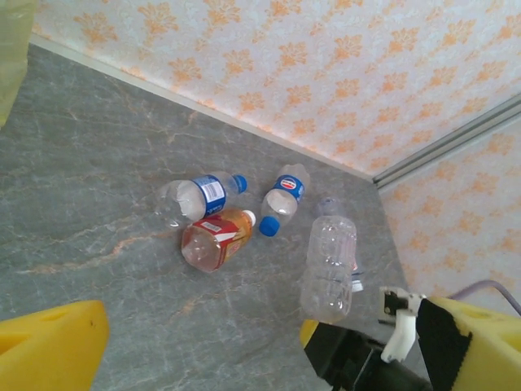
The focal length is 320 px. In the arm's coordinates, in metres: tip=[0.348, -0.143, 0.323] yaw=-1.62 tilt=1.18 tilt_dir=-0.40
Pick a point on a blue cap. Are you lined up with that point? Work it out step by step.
Blue cap: at (269, 227)
Going straight down, the gripper lands at: (51, 383)
Error right in the image ~ 0.231 m
Error up in the image ~ 0.225 m
Image right, in the arm's axes = (cos(yaw), sin(yaw)) = (cos(-1.62), sin(-1.62)) = (-0.049, -0.999)
Image up, in the arm's axes = (-sin(yaw), cos(yaw)) = (0.999, -0.049)
Move = error right * image right + error up * image up = 0.231 * (-0.049, -0.999) + 0.225 * (0.999, -0.049) = (0.213, -0.242) m
Target = tip + move = (0.348, -0.143) + (0.213, -0.242) = (0.561, -0.385) m
Length of the move = sqrt(0.213**2 + (-0.242)**2) = 0.322 m
Lined up (within 0.02 m)? 0.322 >= 0.02, so no
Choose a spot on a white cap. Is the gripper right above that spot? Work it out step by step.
White cap: at (250, 213)
Going straight down, the gripper lands at: (51, 383)
Error right in the image ~ 0.197 m
Error up in the image ~ 0.240 m
Image right, in the arm's axes = (cos(yaw), sin(yaw)) = (cos(-1.62), sin(-1.62)) = (-0.049, -0.999)
Image up, in the arm's axes = (-sin(yaw), cos(yaw)) = (0.999, -0.049)
Move = error right * image right + error up * image up = 0.197 * (-0.049, -0.999) + 0.240 * (0.999, -0.049) = (0.230, -0.209) m
Target = tip + move = (0.348, -0.143) + (0.230, -0.209) = (0.578, -0.352) m
Length of the move = sqrt(0.230**2 + (-0.209)**2) = 0.311 m
Lined up (within 0.02 m)? 0.311 >= 0.02, so no
